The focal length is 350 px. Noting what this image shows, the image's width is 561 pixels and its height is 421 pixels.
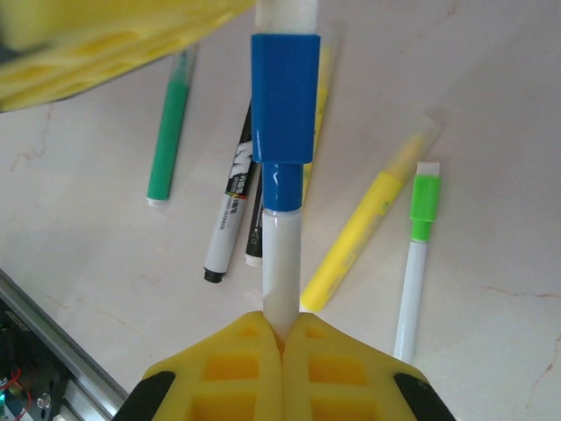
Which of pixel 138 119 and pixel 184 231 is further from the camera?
pixel 138 119

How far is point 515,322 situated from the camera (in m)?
0.170

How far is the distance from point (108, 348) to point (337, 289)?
9.12 inches

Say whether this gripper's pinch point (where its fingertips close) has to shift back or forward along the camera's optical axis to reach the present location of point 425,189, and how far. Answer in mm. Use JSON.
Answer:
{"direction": "forward", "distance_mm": 87}

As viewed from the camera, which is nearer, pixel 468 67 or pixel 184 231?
pixel 468 67

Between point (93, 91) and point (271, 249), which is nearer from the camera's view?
point (271, 249)

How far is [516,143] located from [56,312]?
41.8 cm

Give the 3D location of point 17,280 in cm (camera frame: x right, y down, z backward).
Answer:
(-29.8, 8.0, -38.9)

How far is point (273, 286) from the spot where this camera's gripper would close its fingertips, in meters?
0.020

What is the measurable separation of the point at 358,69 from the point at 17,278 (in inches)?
16.76

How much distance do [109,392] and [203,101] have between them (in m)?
0.275

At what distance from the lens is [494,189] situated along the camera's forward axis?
17.5 cm

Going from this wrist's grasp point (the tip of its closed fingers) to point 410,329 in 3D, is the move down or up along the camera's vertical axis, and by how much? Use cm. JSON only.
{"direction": "down", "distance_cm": 3.3}

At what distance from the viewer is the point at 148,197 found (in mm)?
272

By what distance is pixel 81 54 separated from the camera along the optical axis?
0.149ft

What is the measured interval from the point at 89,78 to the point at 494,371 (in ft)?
0.694

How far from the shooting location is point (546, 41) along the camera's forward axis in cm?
16.6

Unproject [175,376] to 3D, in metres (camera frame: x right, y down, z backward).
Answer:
(-0.018, 0.030, -0.061)

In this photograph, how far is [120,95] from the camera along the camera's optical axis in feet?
1.018

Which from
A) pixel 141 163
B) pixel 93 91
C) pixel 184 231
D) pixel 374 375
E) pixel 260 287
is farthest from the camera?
pixel 93 91

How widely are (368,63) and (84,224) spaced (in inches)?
11.49

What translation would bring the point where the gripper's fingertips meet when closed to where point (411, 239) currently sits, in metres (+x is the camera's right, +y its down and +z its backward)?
(0.073, -0.018, -0.099)

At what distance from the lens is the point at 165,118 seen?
10.57 inches

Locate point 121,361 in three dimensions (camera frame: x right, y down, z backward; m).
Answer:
(-0.141, 0.135, -0.306)

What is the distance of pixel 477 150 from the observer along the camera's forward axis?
17.9cm

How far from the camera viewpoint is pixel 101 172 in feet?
1.055

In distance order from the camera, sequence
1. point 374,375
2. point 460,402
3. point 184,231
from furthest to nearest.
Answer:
point 184,231 → point 460,402 → point 374,375
